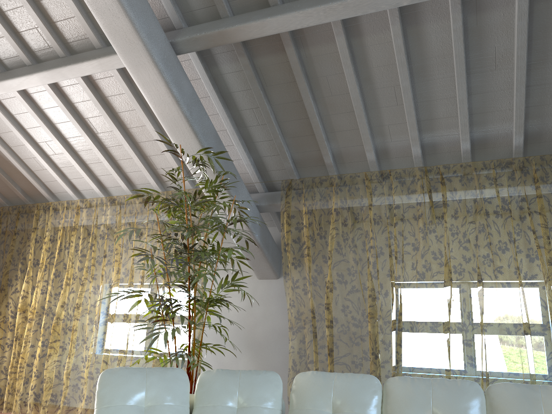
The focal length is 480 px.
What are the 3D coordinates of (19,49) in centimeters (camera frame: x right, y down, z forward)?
(-241, -148, 450)

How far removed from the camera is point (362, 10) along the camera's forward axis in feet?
11.0

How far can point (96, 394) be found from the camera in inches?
96.1

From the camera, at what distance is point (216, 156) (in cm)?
408

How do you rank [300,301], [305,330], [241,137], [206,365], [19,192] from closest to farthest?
[206,365] → [241,137] → [19,192] → [305,330] → [300,301]

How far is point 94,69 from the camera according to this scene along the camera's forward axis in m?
4.24

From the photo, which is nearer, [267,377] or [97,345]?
[267,377]

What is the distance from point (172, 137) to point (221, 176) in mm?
593

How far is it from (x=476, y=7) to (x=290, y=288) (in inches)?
291

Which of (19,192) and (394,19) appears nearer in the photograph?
(394,19)

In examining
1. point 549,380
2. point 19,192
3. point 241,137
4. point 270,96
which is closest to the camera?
point 270,96

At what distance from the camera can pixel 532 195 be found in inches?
370

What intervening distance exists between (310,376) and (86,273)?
20.7 m

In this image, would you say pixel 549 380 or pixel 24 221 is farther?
pixel 24 221

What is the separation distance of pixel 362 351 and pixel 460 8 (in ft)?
23.3

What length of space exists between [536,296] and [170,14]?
327 inches

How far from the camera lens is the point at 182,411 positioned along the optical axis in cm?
249

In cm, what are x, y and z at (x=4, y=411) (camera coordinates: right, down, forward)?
(-990, 745, 1740)

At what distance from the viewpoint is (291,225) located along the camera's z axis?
1209cm

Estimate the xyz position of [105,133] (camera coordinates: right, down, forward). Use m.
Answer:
(-1.87, -0.80, 5.23)

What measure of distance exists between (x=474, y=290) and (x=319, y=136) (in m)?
6.52

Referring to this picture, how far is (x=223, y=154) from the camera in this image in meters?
4.55

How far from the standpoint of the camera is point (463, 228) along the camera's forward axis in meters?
9.97
